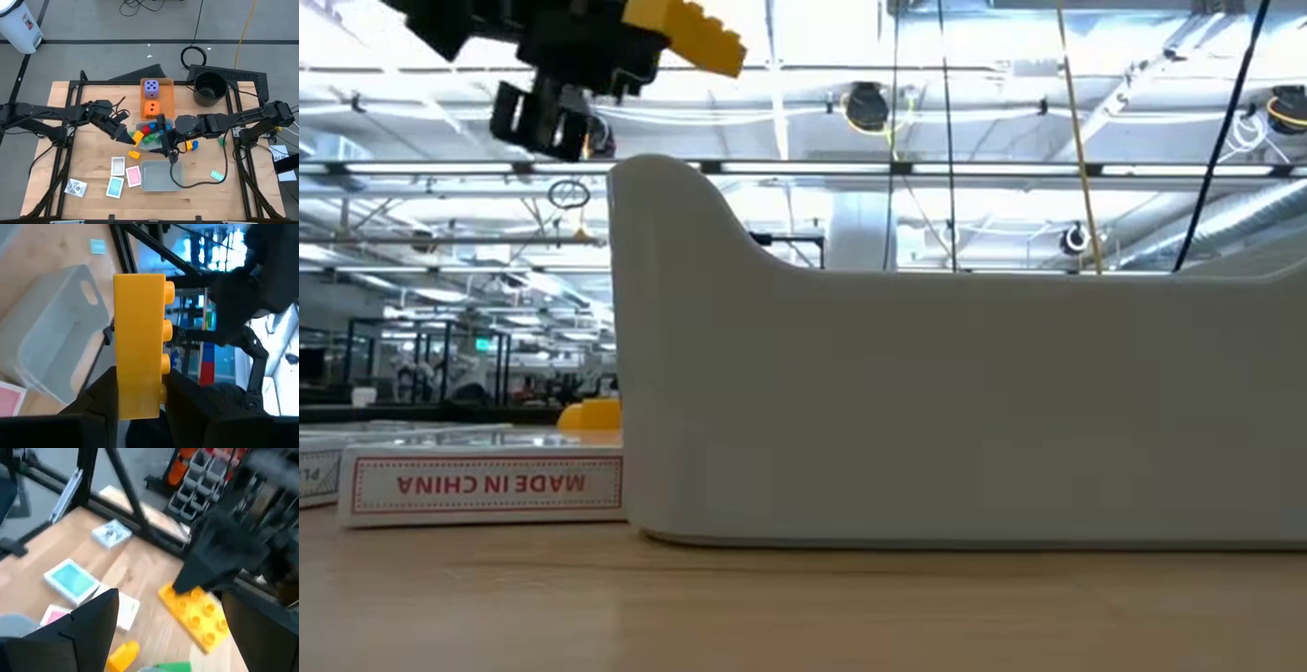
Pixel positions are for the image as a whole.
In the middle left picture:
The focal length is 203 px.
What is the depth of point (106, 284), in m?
0.55
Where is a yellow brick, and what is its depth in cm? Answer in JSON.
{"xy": [139, 336], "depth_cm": 8.3}
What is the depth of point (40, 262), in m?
0.34
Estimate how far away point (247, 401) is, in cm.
59.4
